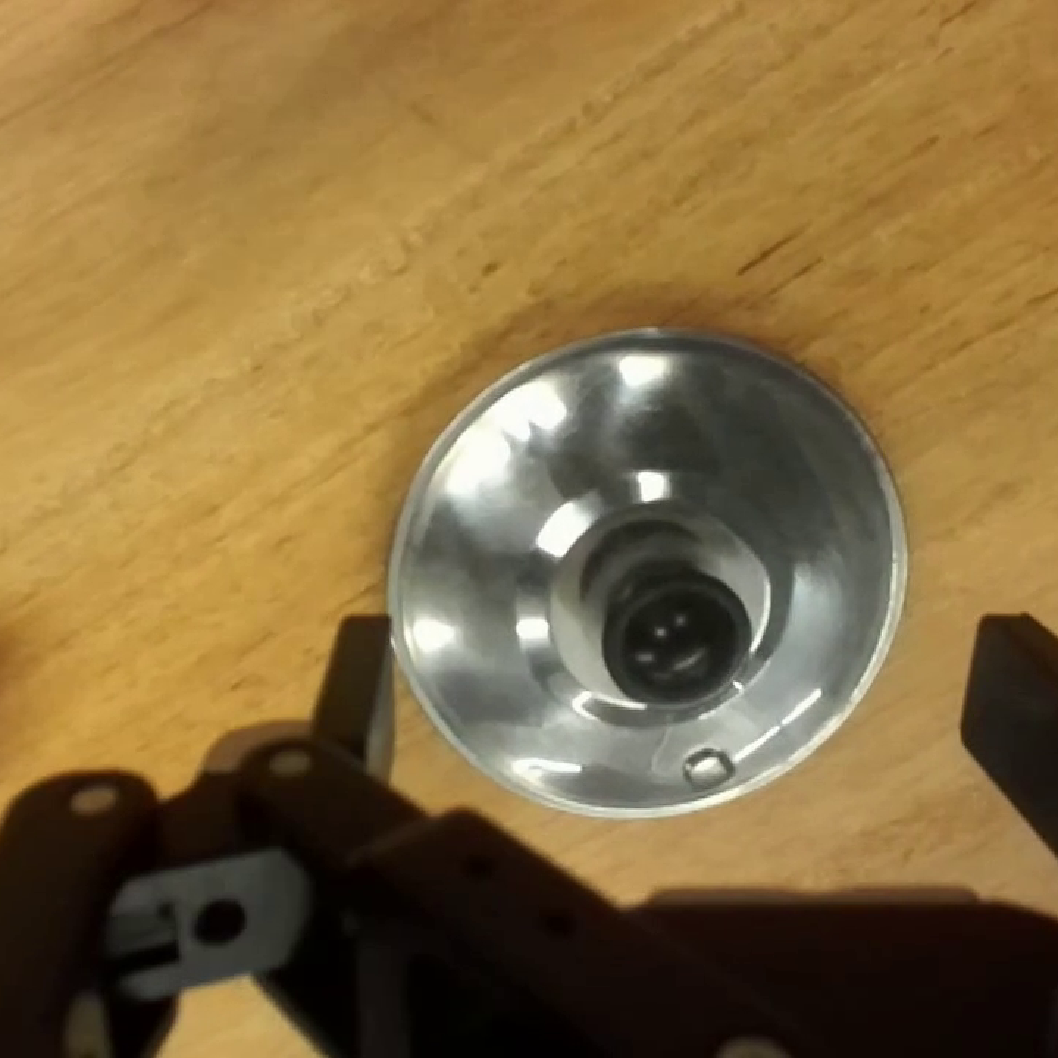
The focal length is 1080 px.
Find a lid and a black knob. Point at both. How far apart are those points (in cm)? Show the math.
Lid: pixel (645, 567), depth ≈ 18.2 cm
Black knob: pixel (678, 629), depth ≈ 17.8 cm
Difference in the image plane ≈ 1.1 cm
Depth difference = 18.2 − 17.8 = 0.4 cm
Total distance = √(difference in the image plane² + depth difference²) = √(1.1² + 0.4²) = 1.2 cm
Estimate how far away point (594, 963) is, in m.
0.079
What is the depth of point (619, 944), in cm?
8.0
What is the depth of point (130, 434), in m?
0.192
